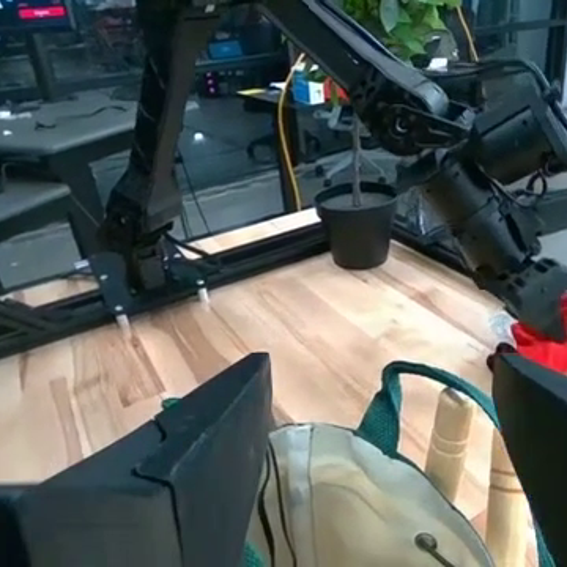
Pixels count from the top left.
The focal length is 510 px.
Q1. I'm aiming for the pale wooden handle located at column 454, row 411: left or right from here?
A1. Right!

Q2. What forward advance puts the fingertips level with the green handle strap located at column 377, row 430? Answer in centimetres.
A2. 11.2 cm ahead.

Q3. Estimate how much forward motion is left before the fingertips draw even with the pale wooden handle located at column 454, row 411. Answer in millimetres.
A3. Roughly 97 mm ahead of the tips.

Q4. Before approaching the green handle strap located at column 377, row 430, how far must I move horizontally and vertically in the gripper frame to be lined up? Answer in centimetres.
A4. Shift 0.6 cm right and 9.9 cm down.

